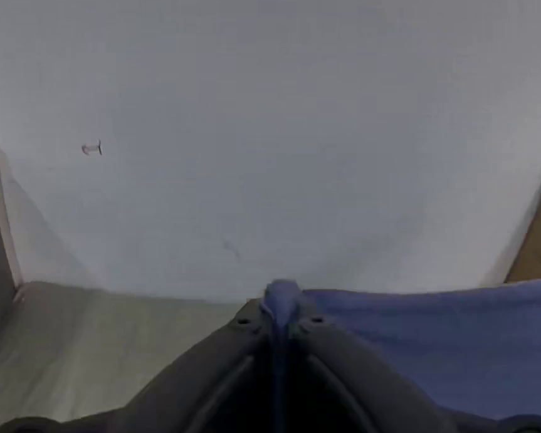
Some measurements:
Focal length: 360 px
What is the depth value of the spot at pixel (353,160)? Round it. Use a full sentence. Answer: The range from the camera to the spot at pixel (353,160) is 79 cm.
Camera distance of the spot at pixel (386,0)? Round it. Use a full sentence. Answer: Looking through the camera, the spot at pixel (386,0) is about 61 cm away.
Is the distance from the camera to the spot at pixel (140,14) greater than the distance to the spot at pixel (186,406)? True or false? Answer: True
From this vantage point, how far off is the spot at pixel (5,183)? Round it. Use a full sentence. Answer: In camera coordinates, the spot at pixel (5,183) has a depth of 74 cm.
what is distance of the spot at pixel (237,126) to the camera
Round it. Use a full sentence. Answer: The camera's distance to the spot at pixel (237,126) comes out to 73 cm.
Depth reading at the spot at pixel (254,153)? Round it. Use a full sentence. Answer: Seen from the camera, the spot at pixel (254,153) lies at a depth of 76 cm.
